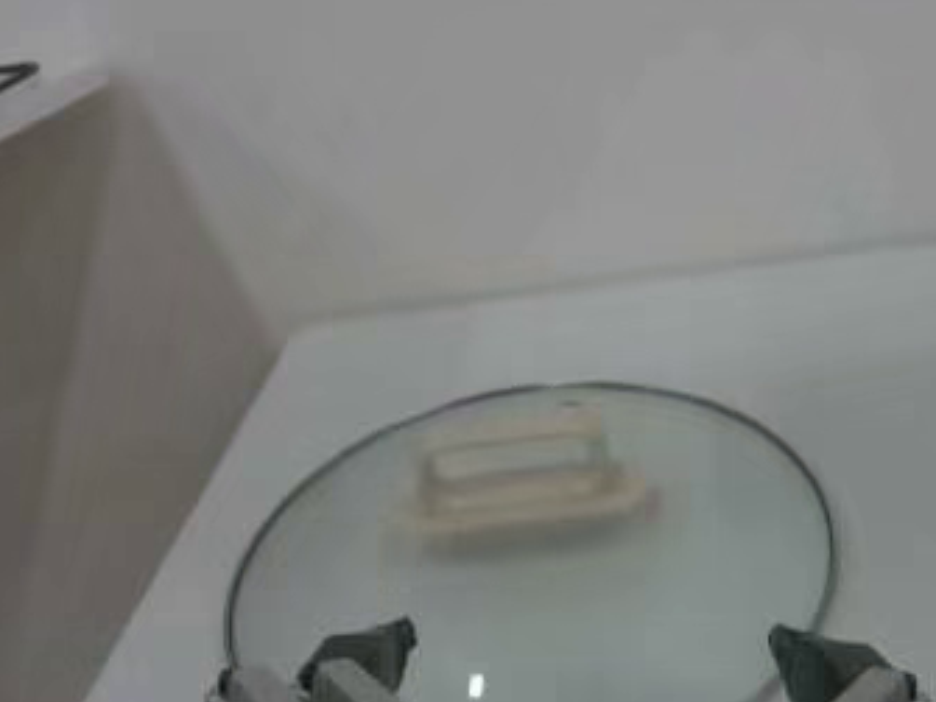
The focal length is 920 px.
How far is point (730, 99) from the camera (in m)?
0.603
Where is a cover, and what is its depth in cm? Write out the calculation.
Pixel: (529, 555)
Edges: (248, 549), (831, 557)
Apparent span = √((831 - 248)² + (557 - 549)²) = 583 px
Physical span ≈ 28.1 cm
Distance from the camera = focal length × physical span / apparent span = 920 × 28.1 / 583 = 44.3 cm
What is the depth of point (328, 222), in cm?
65.5
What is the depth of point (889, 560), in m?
0.390
